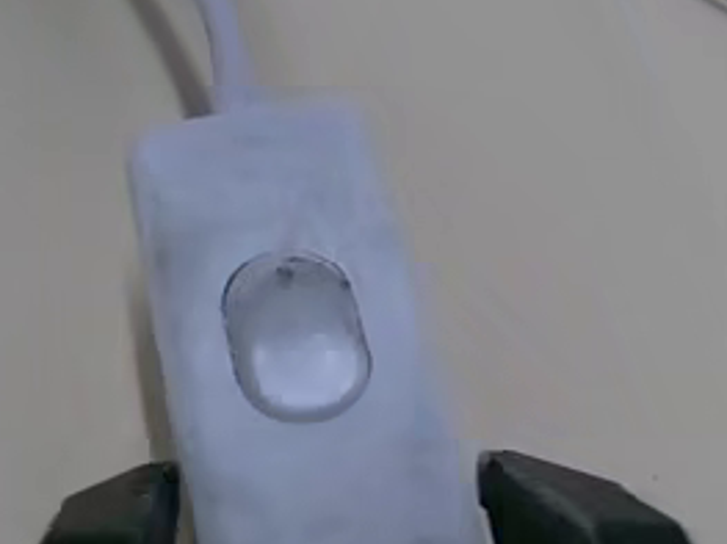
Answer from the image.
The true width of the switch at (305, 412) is 12 mm.
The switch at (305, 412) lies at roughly 92 mm from the camera.
